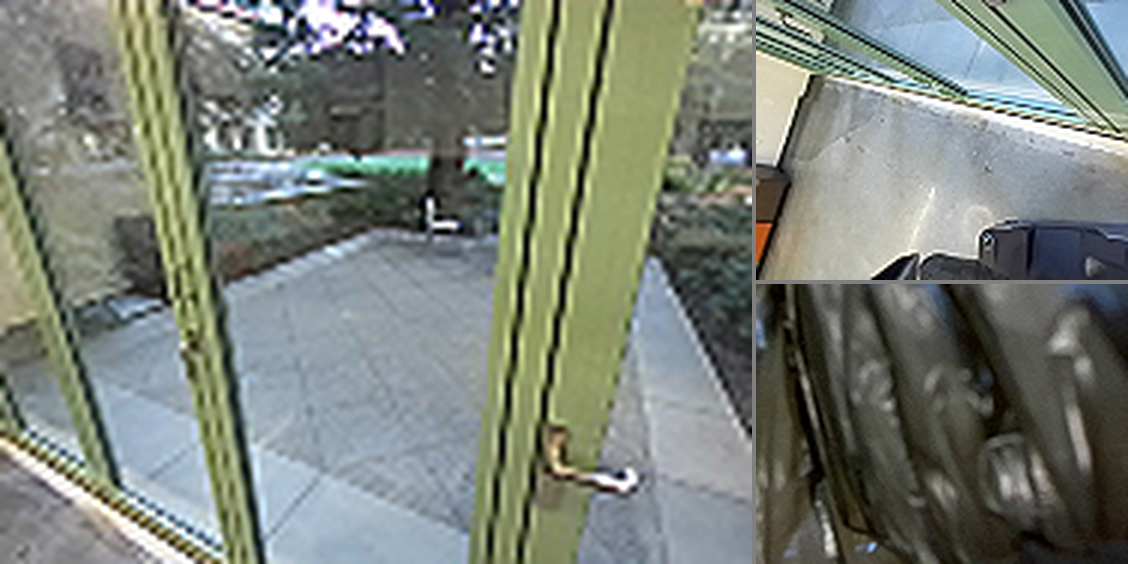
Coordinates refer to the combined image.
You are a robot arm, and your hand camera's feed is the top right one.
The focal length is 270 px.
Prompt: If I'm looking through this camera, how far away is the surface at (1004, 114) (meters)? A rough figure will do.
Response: 1.43m.

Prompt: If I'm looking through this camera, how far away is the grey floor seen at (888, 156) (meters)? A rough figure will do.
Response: 2.16m.

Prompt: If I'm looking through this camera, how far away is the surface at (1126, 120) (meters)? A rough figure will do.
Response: 0.83m.

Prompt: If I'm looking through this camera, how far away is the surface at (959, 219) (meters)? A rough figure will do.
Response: 1.51m.

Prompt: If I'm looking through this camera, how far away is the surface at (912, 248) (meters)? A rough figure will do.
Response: 1.71m.

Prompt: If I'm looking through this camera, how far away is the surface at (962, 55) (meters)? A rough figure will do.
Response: 1.78m.

